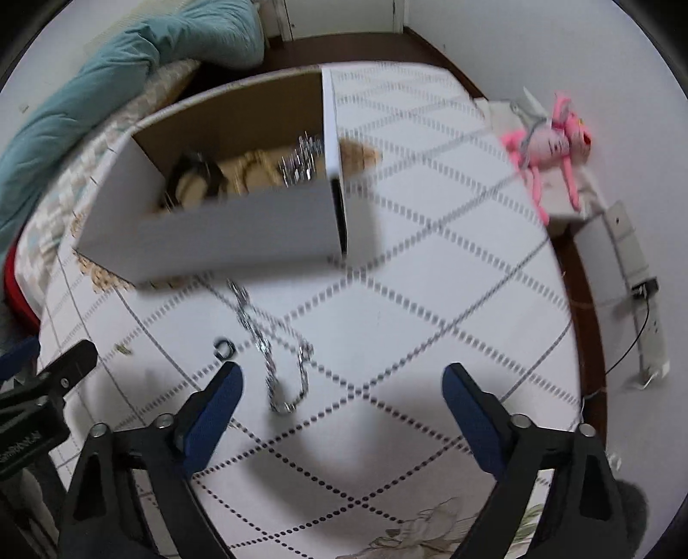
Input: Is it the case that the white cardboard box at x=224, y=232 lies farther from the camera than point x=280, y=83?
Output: No.
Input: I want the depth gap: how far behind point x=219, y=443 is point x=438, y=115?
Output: The camera's distance to point x=438, y=115 is greater than its distance to point x=219, y=443 by 7.9 cm.
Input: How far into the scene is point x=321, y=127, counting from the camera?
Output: Judging by eye, point x=321, y=127 is 18.5 cm from the camera.
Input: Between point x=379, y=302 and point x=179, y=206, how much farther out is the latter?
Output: Compared with point x=379, y=302, point x=179, y=206 is farther from the lens by 3.3 cm.
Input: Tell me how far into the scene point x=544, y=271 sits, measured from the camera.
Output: The depth of point x=544, y=271 is 14.9 cm.
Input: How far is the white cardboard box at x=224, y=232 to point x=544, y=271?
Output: From the white cardboard box at x=224, y=232 to point x=544, y=271 it is 20.6 cm.
